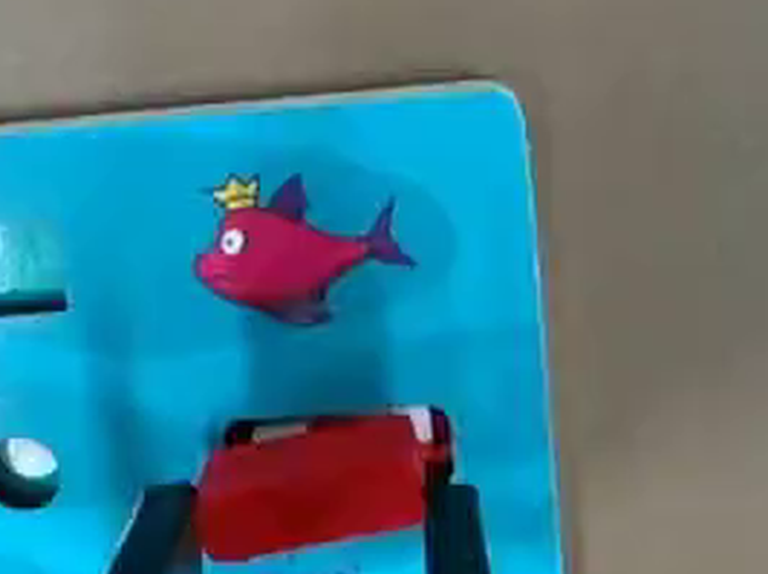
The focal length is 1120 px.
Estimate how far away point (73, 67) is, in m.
0.157
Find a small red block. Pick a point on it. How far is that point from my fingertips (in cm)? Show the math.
Where the fingertips would meet: at (318, 535), depth ≈ 15.6 cm
Small red block: at (313, 486), depth ≈ 14.6 cm
Forward = object depth − fingertip depth = 14.6 − 15.6 = -1.0 cm
Right of the fingertips ≈ 0.0 cm
Down from the fingertips ≈ -1.0 cm
Distance = √(forward² + right² + down²) = √((-1.0)² + 0.0² + (-1.0)²) = 1.4 cm
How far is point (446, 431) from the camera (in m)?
0.163
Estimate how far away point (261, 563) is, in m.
0.170
